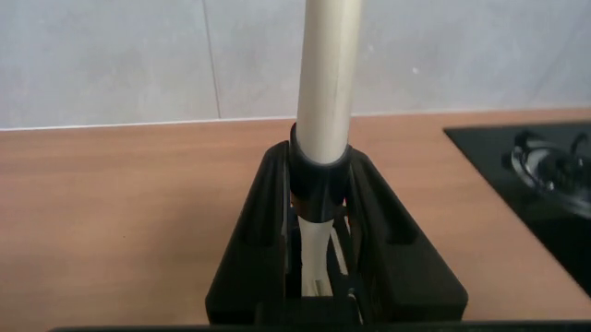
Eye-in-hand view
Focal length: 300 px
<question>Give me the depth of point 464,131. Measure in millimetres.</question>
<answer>Looks like 606 millimetres.</answer>
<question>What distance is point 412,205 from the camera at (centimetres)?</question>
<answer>45.7 centimetres.</answer>
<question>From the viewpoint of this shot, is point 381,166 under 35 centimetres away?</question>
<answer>no</answer>
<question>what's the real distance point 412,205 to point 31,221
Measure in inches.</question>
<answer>22.5 inches or so.</answer>
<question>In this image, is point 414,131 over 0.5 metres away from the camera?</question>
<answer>yes</answer>
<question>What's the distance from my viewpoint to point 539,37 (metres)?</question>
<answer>0.589 metres, roughly.</answer>
